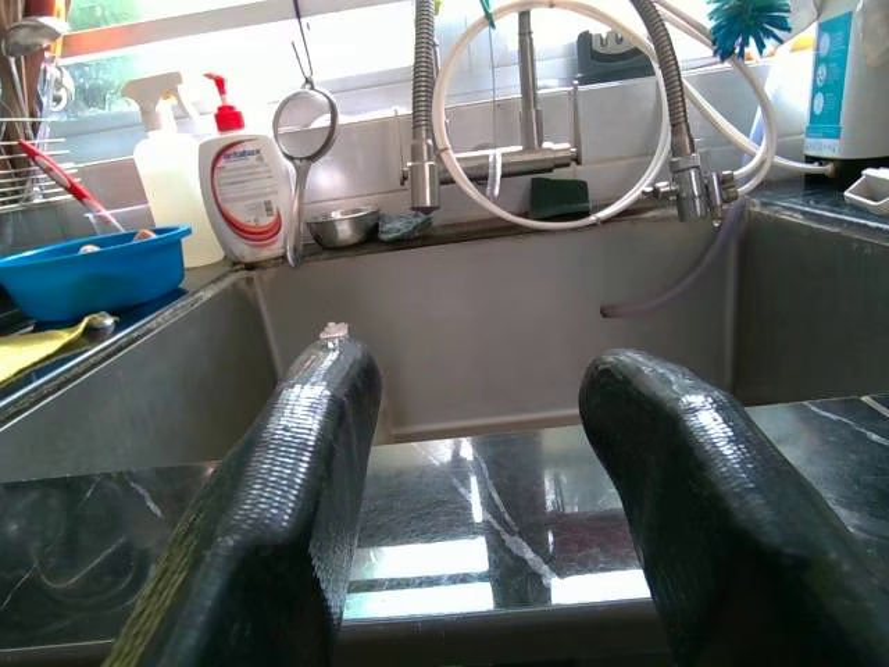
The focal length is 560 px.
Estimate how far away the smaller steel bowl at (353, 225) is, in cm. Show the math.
True size ≈ 7.2 cm
Edges: (311, 233), (377, 222)
Size in pixels = sqrt((377 - 311)^2 + (233 - 222)^2) = 67 px
Depth = focal length * true size / size in pixels = 560 * 7.2 / 67 = 60.2 cm
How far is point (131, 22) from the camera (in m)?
0.609
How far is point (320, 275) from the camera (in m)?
0.605
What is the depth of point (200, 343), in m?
0.489
